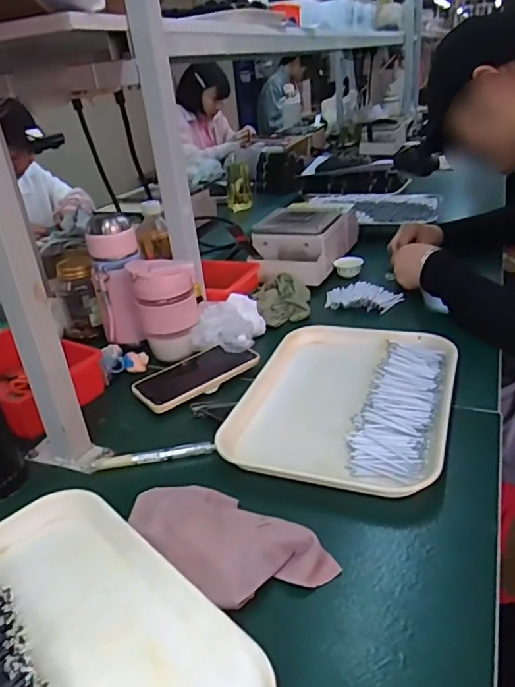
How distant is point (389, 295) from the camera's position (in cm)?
88.3

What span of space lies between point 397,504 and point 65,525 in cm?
30.5

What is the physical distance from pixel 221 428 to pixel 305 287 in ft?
1.35

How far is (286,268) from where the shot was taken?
95.0 centimetres

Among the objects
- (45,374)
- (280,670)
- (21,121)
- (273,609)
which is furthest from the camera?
(21,121)

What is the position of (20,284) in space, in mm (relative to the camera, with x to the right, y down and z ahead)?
(-217, -54, 485)

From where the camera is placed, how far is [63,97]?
4.522 feet

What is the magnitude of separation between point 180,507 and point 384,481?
19.2cm

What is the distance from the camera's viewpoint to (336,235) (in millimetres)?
1025

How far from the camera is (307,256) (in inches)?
37.83

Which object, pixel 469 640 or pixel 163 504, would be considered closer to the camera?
pixel 469 640

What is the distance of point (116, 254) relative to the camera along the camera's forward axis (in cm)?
76.2

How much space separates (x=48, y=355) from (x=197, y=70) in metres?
2.09

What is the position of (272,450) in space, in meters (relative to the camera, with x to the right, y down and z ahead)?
(0.016, 0.113, 0.558)

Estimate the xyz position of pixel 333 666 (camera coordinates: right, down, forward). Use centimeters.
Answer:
(5.1, 21.4, 35.2)

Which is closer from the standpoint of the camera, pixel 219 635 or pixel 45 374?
pixel 219 635

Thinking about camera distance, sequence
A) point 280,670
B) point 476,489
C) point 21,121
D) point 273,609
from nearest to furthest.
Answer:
point 280,670 → point 273,609 → point 476,489 → point 21,121

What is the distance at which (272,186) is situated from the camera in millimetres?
1756

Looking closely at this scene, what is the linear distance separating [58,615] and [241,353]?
0.40 metres

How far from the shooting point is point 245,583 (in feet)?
1.36

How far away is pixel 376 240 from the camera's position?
3.740 ft

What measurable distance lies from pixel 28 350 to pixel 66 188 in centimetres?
127.3

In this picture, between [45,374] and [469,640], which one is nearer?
[469,640]
